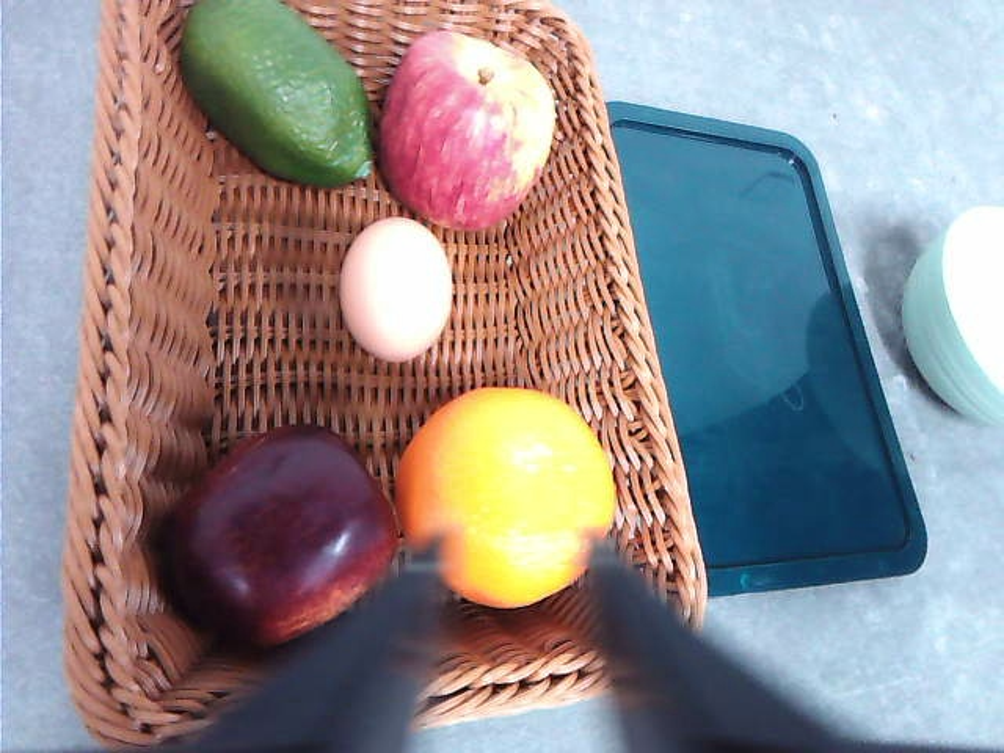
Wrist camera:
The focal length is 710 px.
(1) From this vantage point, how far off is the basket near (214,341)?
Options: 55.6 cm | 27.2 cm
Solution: 27.2 cm
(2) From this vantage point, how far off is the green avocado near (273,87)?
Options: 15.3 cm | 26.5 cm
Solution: 26.5 cm
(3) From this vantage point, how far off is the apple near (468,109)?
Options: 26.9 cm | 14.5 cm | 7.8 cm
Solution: 26.9 cm
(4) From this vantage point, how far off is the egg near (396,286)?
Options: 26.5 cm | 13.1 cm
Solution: 26.5 cm
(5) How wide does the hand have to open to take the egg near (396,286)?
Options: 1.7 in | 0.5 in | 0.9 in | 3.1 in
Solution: 1.7 in
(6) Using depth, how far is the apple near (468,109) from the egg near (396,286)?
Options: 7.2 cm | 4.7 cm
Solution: 7.2 cm
